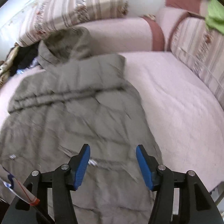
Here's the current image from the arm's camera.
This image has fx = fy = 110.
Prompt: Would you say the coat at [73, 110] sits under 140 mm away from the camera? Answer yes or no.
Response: no

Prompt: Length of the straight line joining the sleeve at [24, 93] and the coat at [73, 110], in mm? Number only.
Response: 205

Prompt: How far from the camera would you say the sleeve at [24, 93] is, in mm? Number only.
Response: 259

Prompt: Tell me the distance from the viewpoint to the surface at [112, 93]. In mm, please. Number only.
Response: 276

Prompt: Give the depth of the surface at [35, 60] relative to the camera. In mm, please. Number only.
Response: 531

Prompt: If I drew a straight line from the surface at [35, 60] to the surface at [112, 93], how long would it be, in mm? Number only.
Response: 681

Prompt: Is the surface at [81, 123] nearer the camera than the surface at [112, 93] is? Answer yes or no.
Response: yes

